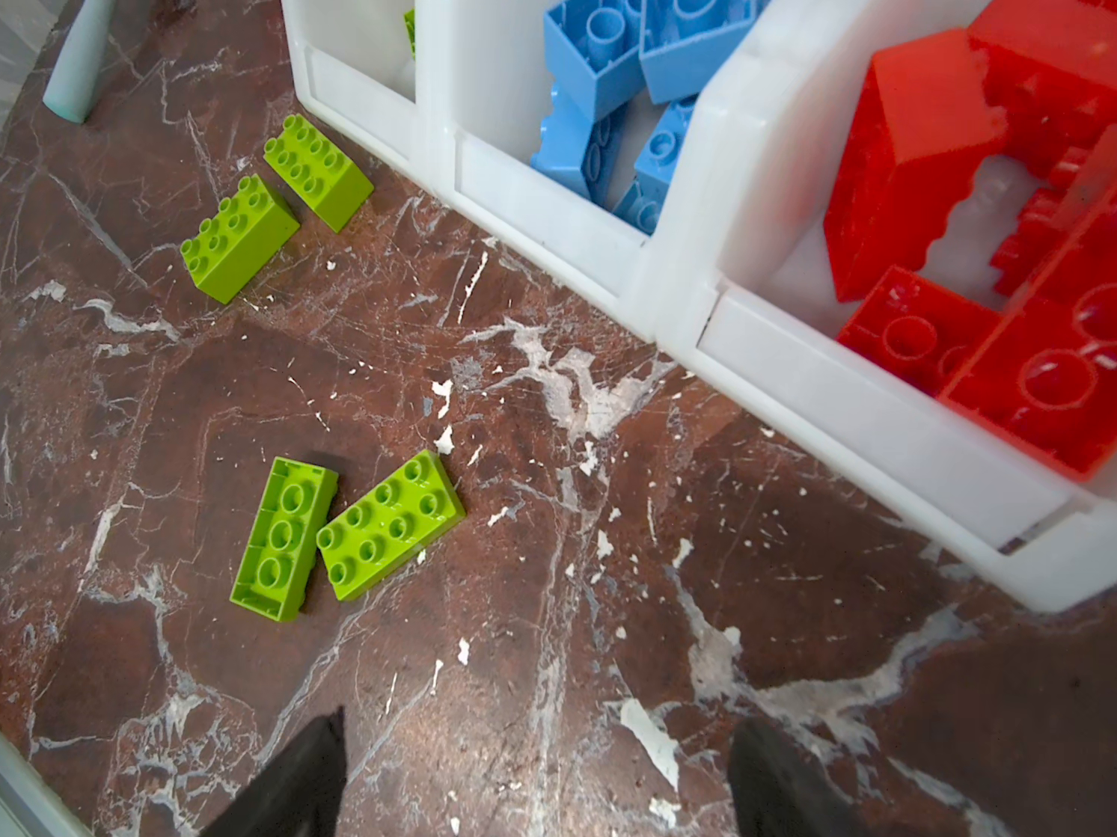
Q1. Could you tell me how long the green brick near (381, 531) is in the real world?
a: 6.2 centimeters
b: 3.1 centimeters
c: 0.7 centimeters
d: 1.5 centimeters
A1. a

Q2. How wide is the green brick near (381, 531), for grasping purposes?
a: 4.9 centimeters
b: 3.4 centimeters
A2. b

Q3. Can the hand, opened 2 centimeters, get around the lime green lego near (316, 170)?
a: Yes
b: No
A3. b

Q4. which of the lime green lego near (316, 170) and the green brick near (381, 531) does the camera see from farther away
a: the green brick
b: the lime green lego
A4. b

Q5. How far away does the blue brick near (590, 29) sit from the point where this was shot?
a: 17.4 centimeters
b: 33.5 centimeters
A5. a

